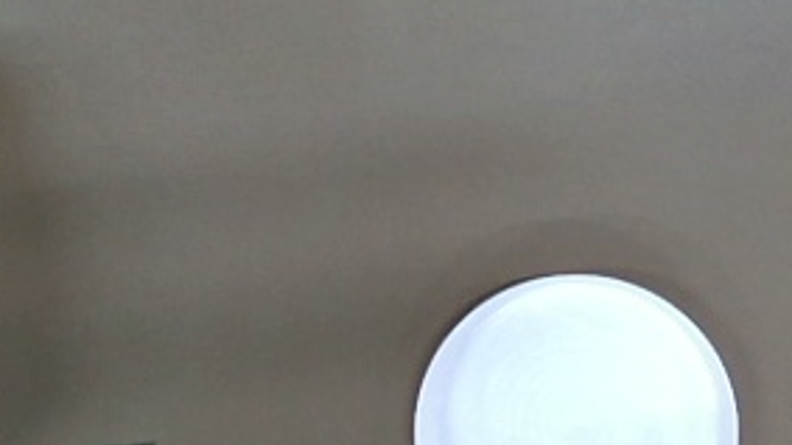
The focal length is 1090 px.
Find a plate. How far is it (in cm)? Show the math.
Pixel: (577, 387)
Opposite edges: (415, 433), (737, 433)
Size in the image = 737 - 415 = 322 px
Real size ~ 18.4 cm
Distance = focal length * real size / size in the image = 1090 * 18.4 / 322 = 62.3 cm
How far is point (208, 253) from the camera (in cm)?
62.9
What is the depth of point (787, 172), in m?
0.624
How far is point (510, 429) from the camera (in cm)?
62.2
